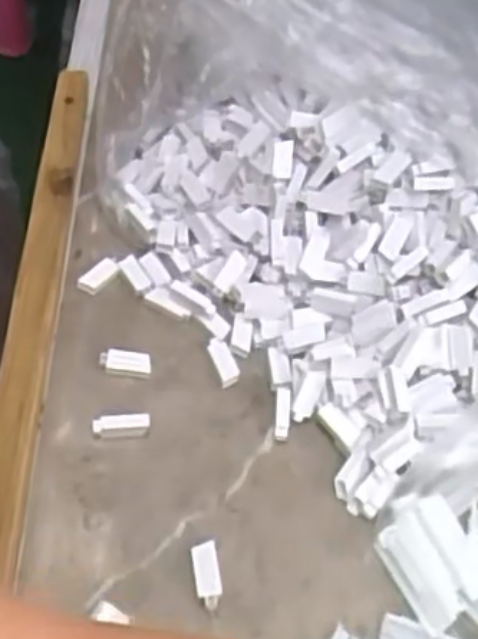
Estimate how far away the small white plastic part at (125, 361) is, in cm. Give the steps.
Edge pixels: (99, 359), (152, 366)
True span ≈ 2.6 cm
Span in the image = √((152 - 99)² + (366 - 359)²) = 53 px
Focal length ≈ 880 px
Distance = focal length × true span / span in the image = 880 × 2.6 / 53 = 43.2 cm
